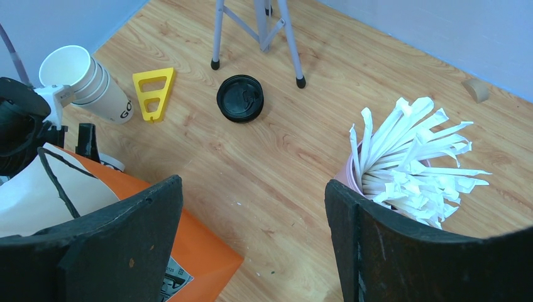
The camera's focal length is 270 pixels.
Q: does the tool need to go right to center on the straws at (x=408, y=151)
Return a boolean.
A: True
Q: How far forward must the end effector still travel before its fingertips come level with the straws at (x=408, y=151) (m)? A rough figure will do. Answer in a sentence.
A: The remaining forward travel before the fingers are even with the straws at (x=408, y=151) is 0.12 meters.
